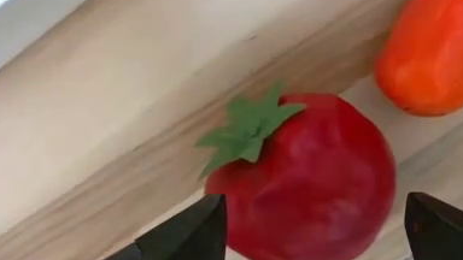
Please give the three-axis offset from the jaws to the red tomato. Measure in m. Leave out the unit. Positive means right and up and forward.
=> [-0.002, 0.001, 0.016]
